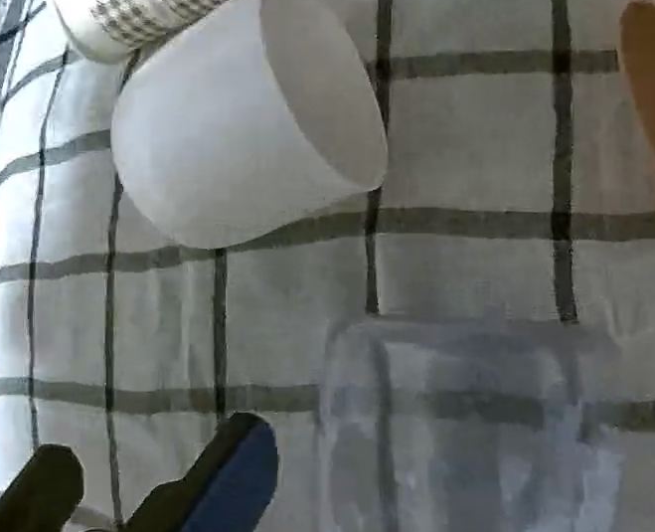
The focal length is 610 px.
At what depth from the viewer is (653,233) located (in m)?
0.151

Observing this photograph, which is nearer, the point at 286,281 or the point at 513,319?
the point at 513,319

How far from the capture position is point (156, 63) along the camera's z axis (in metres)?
0.168

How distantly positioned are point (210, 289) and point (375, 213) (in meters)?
0.069

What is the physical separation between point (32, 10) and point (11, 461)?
25.6cm

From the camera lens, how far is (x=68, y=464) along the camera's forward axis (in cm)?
16.1

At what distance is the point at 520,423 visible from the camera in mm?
161

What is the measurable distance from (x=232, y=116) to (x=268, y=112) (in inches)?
0.43

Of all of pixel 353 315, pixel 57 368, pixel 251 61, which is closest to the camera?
pixel 251 61

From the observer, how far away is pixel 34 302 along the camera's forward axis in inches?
10.73

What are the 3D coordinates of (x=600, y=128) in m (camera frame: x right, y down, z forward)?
(0.078, -0.040, 0.162)

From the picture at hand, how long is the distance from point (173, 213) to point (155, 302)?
6.7 centimetres

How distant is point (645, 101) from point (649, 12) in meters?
0.035

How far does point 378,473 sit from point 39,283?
18.8 cm

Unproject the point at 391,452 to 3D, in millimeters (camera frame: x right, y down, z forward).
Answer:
(17, 56, 178)

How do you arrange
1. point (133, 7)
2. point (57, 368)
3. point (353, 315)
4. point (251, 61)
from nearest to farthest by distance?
point (251, 61), point (353, 315), point (133, 7), point (57, 368)

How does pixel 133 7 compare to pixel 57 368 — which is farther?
pixel 57 368

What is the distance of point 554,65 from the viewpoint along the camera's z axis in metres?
0.172

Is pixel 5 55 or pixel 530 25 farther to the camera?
pixel 5 55

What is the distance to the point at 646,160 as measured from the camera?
0.506 feet

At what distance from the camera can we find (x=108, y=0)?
8.20 inches

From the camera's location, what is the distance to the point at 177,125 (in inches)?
6.22

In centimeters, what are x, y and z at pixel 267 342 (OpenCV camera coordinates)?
(-2.1, 2.5, 20.5)
